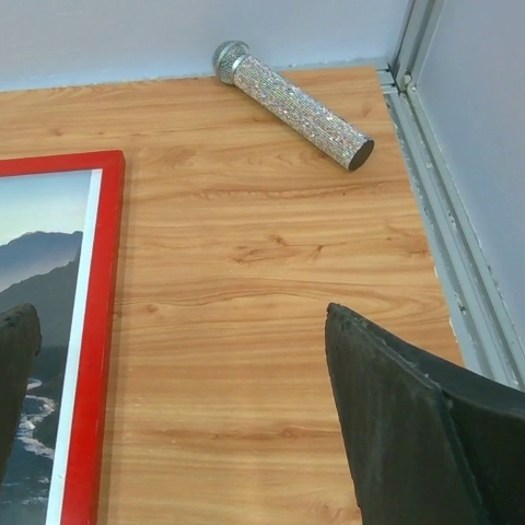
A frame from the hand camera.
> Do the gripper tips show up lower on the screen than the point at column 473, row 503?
no
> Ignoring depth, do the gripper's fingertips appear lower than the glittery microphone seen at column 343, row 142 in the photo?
yes
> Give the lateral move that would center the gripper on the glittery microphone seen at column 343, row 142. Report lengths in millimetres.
right 156
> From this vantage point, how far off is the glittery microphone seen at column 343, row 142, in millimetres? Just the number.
477
